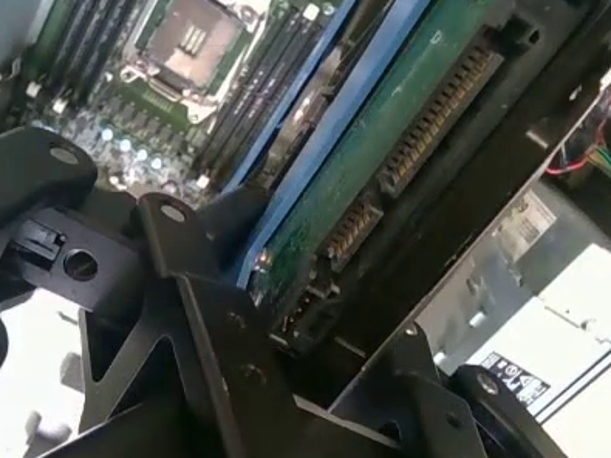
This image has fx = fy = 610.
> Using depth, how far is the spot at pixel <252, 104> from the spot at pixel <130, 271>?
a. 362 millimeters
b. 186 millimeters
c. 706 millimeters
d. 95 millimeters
a
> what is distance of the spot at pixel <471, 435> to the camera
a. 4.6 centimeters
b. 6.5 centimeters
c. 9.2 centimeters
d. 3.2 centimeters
c
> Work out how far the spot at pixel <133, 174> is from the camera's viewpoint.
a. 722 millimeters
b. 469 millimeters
b
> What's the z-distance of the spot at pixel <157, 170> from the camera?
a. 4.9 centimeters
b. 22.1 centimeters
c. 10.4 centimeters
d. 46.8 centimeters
d
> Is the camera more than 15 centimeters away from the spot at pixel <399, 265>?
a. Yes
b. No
b
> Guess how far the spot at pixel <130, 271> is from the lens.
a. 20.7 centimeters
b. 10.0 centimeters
b
